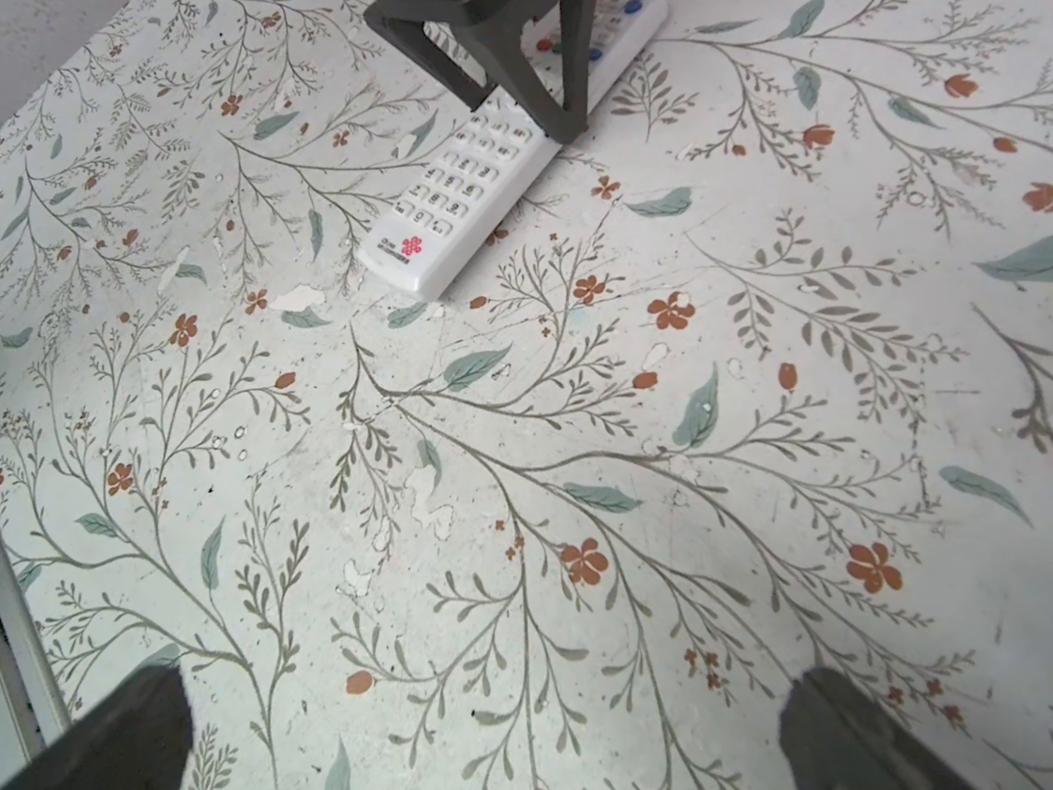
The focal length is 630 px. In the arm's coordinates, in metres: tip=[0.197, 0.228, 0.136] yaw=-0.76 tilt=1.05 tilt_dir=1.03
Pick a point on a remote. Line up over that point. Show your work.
Remote: at (425, 237)
Going straight down, the gripper lands at: (627, 724)
Gap right in the image ≈ -0.063 m
Gap up in the image ≈ 0.180 m
Image right, in the arm's axes = (cos(yaw), sin(yaw)) = (cos(-0.76), sin(-0.76)) = (0.725, -0.689)
Image up, in the arm's axes = (-sin(yaw), cos(yaw)) = (0.689, 0.725)
Move = gap right × image right + gap up × image up = -0.063 × (0.725, -0.689) + 0.180 × (0.689, 0.725) = (0.078, 0.174) m
Goal = tip + move = (0.197, 0.228) + (0.078, 0.174) = (0.275, 0.402) m
Distance to move = √(0.078² + 0.174²) = 0.191 m
Lined up before moving (within 0.02 m)? 0.191 ≥ 0.02, so no
